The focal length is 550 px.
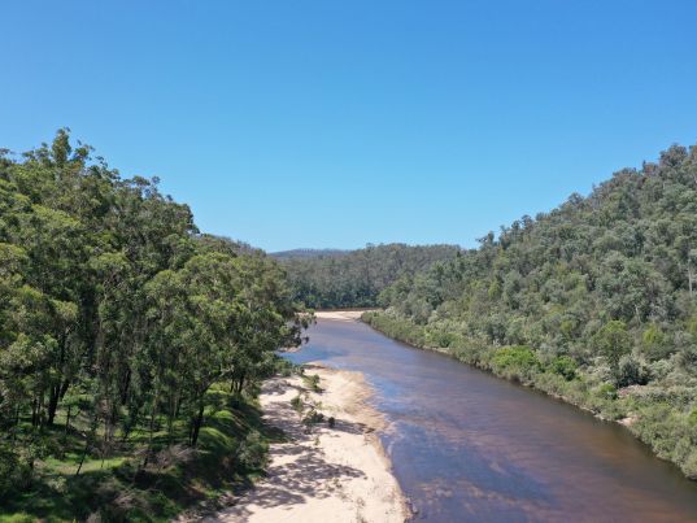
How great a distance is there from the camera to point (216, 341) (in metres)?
33.6

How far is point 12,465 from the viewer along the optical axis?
22.4m

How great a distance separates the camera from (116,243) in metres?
35.1

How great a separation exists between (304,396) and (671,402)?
38354mm

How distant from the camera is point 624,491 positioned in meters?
41.1

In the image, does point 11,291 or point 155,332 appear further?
point 155,332

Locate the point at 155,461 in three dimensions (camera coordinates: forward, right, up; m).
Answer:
(34.31, -12.07, -12.47)

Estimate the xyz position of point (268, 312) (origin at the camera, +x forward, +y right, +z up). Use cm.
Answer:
(4562, -666, -419)

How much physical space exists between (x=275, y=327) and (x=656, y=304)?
191ft

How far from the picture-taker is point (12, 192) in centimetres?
3297

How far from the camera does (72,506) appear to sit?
1083 inches

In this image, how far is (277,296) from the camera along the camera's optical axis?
67808 millimetres

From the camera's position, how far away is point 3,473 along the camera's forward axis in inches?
868

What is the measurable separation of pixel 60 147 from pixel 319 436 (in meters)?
32.8

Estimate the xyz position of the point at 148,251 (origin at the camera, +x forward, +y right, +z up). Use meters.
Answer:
(39.07, -14.20, 0.73)

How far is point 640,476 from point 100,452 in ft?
131

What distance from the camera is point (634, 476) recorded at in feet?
144

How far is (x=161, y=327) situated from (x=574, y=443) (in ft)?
132

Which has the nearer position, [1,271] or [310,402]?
[1,271]

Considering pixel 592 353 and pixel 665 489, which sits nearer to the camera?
pixel 665 489

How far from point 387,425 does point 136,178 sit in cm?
3340

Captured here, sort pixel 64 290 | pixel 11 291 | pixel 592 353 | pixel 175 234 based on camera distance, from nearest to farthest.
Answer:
pixel 11 291
pixel 64 290
pixel 175 234
pixel 592 353

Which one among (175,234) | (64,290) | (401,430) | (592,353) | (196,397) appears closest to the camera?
(64,290)
